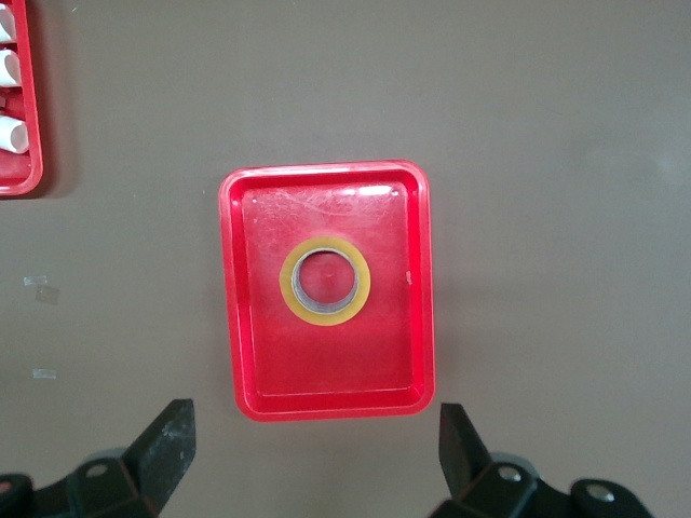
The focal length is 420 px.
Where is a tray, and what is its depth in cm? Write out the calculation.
Location: (324, 366)
Edges: (322, 164), (337, 418)
Size in pixels = sqrt((337 - 322)^2 + (418 - 164)^2) = 254 px
Physical size: about 33.4 cm
Depth = focal length * physical size / size in pixels = 420 * 33.4 / 254 = 55.2 cm
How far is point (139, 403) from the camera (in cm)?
58.2
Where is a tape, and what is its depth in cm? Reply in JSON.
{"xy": [289, 284], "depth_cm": 52.1}
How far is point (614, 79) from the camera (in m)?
0.536
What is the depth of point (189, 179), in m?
0.551
